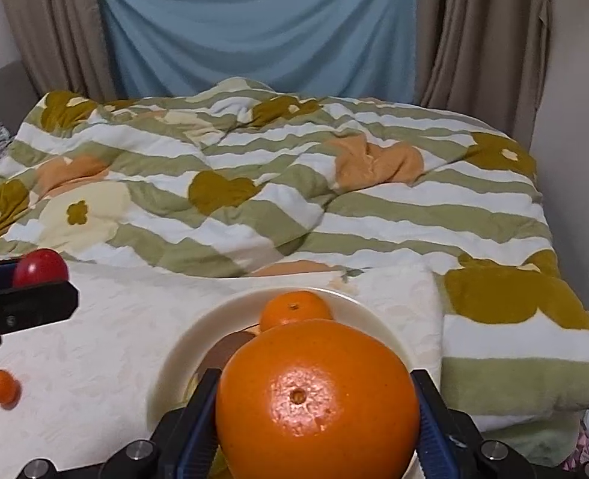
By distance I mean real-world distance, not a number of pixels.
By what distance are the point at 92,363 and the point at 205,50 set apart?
1.438 m

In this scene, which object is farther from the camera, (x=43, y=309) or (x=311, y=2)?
(x=311, y=2)

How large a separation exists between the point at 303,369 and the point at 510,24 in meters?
1.329

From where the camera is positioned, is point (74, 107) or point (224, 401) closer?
point (224, 401)

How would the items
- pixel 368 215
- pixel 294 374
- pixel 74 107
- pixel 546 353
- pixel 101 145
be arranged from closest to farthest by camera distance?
pixel 294 374
pixel 546 353
pixel 368 215
pixel 101 145
pixel 74 107

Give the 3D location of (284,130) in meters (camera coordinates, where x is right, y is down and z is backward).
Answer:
(-0.030, -0.309, -1.015)

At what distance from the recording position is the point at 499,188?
0.734 meters

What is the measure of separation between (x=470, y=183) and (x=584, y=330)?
0.467 meters

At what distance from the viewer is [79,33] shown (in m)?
1.182

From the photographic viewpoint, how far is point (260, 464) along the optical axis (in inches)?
3.07

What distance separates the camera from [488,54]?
1034mm

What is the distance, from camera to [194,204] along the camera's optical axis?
0.761 m

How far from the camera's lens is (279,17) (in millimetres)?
1253

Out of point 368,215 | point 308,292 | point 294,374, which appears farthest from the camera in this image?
point 368,215

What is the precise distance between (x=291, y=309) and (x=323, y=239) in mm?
422

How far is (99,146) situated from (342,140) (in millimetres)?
656

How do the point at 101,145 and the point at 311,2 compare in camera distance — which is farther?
the point at 311,2

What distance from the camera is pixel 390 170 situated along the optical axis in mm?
809

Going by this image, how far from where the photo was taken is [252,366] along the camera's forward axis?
0.308 feet

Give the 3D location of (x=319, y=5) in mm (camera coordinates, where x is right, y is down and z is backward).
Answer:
(80, -895, -1196)

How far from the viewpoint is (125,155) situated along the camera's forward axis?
93.7 centimetres

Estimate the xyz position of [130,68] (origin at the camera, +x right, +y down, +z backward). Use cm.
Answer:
(-76.1, -81.6, -146.7)

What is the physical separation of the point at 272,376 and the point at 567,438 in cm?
59.6
